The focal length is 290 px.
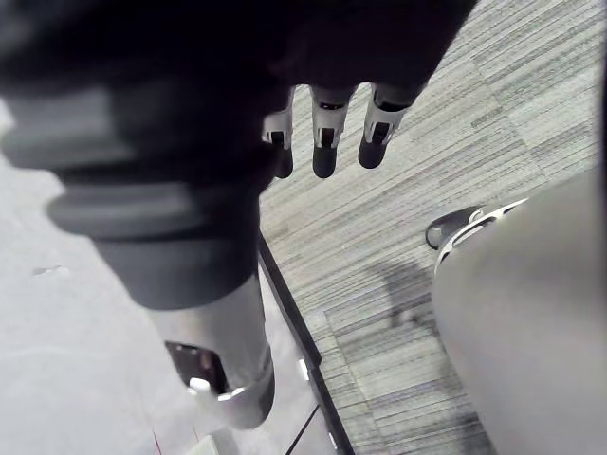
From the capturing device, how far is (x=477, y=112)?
0.551 m

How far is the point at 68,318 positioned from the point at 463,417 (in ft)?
2.178

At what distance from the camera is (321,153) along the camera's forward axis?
180 mm

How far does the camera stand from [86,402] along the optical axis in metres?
0.275

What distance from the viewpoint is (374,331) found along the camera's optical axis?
61.4 centimetres

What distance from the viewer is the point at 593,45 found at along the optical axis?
1.581 feet

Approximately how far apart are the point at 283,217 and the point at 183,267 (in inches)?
25.67

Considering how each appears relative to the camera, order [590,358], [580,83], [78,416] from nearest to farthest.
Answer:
[590,358], [78,416], [580,83]

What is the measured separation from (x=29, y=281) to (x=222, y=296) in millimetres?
339

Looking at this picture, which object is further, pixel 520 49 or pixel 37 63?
pixel 520 49

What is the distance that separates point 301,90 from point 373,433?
0.794 m

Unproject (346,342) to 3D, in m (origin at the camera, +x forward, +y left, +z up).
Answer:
(0.637, -0.112, -0.235)

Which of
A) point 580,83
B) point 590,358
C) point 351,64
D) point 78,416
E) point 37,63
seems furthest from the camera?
point 580,83

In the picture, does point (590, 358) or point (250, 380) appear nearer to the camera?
point (250, 380)

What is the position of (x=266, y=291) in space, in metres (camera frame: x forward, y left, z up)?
(0.665, 0.068, -0.126)

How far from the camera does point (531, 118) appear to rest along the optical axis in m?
0.517

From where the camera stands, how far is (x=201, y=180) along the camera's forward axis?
0.156 ft

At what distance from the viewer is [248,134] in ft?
0.163

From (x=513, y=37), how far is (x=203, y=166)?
0.740 m

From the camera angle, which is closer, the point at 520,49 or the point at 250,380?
the point at 250,380

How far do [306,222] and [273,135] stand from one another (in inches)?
21.54

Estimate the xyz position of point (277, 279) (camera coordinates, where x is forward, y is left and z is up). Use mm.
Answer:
(701, 46, -102)

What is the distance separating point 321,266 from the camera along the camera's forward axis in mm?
664
